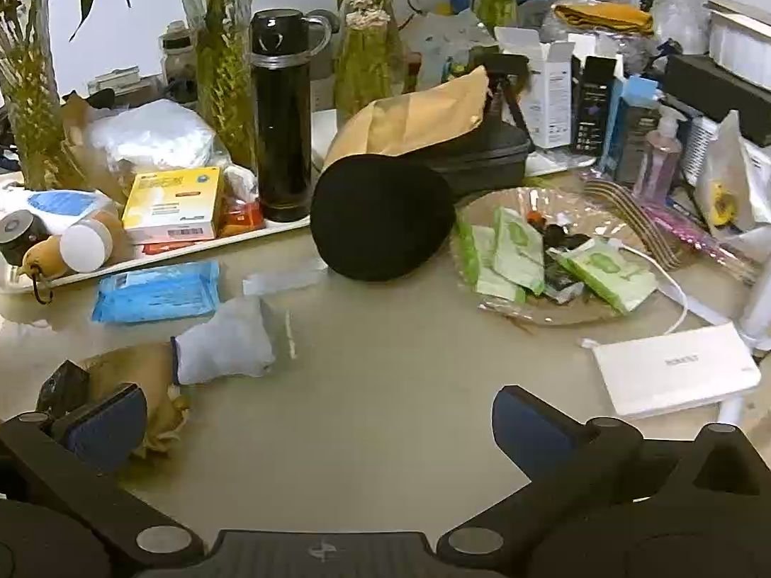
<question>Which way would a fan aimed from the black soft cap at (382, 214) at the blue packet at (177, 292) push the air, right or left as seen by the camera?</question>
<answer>left</answer>
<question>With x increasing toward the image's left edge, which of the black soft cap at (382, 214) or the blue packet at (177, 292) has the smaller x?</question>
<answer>the black soft cap</answer>
